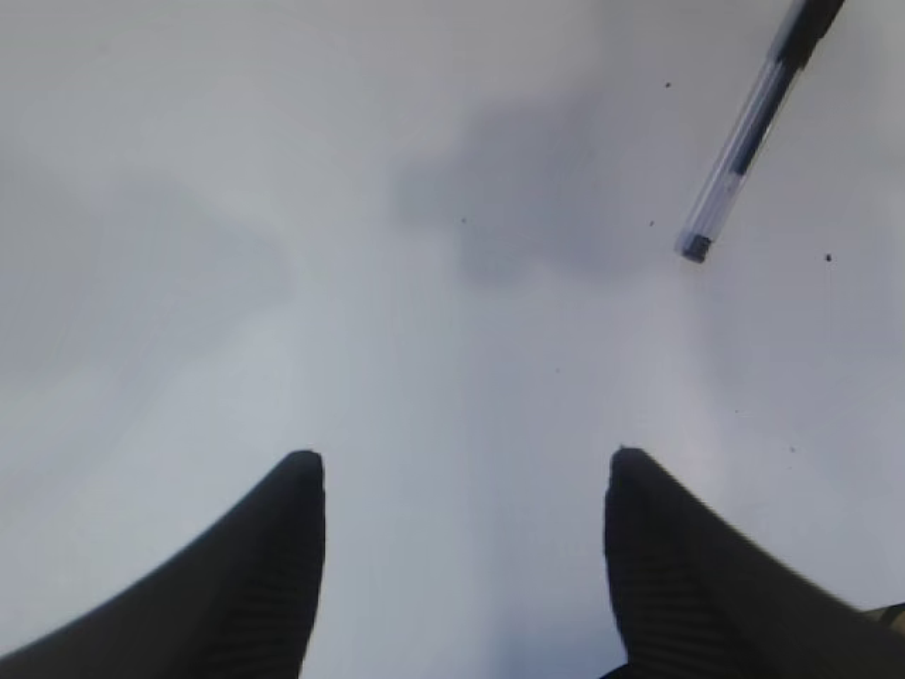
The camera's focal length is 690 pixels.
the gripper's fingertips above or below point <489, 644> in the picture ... above
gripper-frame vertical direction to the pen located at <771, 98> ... up
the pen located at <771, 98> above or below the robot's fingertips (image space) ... above
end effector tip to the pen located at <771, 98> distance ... 9 inches
